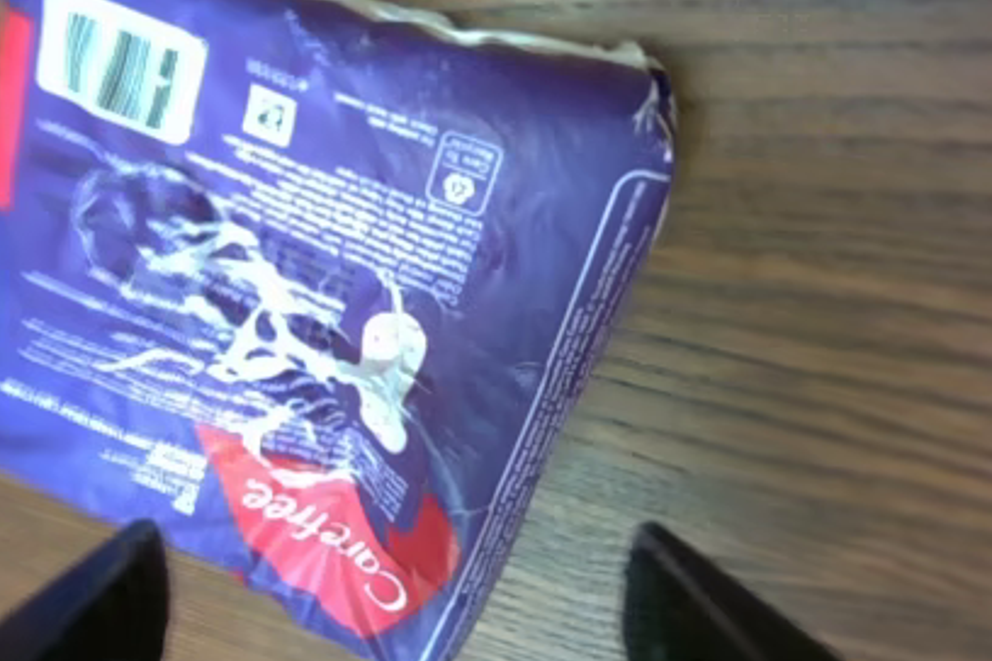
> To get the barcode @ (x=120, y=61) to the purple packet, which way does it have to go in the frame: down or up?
down
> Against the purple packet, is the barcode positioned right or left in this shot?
left
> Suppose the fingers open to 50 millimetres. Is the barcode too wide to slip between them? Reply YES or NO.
NO
